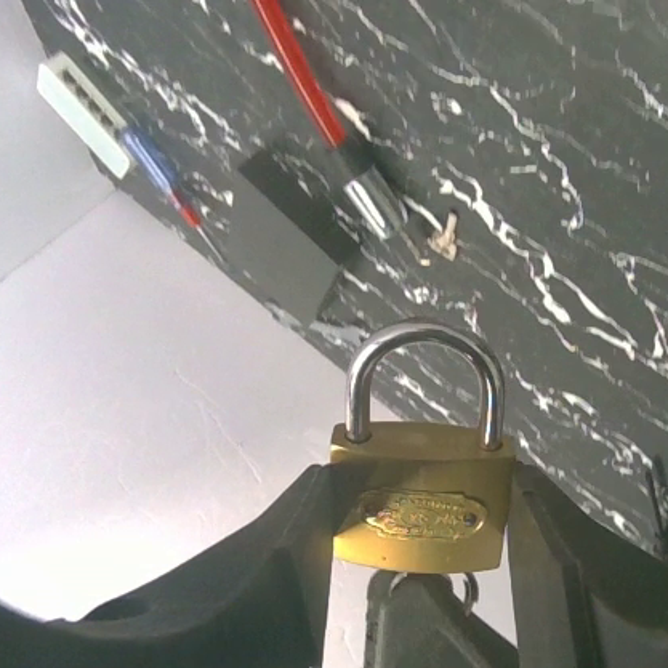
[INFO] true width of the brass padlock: 35mm
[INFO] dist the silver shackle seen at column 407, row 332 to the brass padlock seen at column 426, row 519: 40mm
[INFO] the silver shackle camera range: 126mm
